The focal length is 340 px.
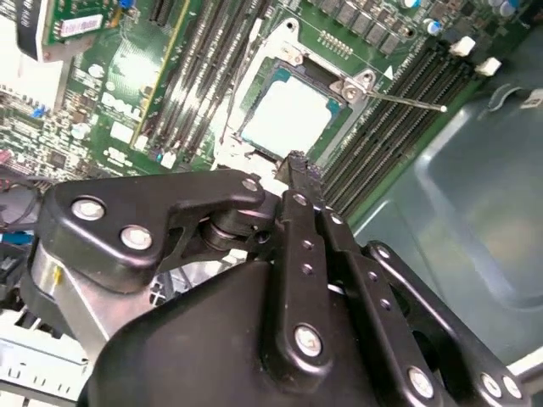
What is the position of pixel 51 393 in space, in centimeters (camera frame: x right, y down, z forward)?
(-17.8, 15.5, 27.0)

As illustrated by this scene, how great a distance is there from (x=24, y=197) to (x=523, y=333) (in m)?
0.323

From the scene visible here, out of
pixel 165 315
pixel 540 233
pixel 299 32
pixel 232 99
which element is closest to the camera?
pixel 165 315

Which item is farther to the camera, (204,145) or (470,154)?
(204,145)

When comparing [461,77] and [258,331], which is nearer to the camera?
[258,331]

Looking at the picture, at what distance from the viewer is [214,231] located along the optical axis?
0.355 feet

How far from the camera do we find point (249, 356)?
0.062 m

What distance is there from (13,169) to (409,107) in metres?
0.287

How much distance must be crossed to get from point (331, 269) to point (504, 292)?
0.087 meters

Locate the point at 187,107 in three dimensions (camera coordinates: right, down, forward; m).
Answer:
(-0.054, -0.061, 0.217)

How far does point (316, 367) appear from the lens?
0.190ft

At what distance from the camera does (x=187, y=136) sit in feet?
0.749

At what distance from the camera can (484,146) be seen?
0.613 ft

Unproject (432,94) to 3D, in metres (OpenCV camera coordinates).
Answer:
(0.101, -0.067, 0.208)

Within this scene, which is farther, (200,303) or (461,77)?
(461,77)

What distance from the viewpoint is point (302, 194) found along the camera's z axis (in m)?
0.125

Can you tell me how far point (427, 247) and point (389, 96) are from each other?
9.1cm

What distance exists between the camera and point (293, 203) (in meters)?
0.115

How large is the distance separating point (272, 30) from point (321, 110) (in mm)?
54

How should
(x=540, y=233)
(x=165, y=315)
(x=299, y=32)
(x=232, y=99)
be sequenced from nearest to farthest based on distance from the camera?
(x=165, y=315), (x=540, y=233), (x=299, y=32), (x=232, y=99)

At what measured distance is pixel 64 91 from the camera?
0.217 metres

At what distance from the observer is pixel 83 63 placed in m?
0.208

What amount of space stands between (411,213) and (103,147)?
0.216 metres
